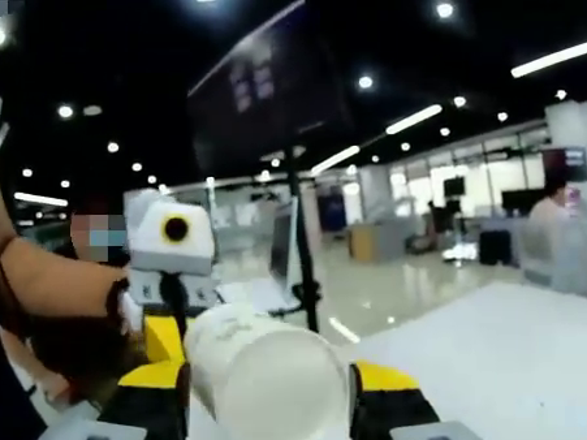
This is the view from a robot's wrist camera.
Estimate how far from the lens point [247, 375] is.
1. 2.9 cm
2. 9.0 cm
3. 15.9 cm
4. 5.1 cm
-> 2.
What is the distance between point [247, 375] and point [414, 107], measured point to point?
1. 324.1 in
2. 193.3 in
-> 2.
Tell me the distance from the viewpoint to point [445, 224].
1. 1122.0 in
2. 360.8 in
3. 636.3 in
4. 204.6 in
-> 4.
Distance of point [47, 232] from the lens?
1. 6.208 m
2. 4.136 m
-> 2.
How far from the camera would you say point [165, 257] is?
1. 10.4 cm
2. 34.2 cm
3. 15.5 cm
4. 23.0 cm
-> 4.
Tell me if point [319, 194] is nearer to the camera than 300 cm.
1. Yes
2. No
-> 2.
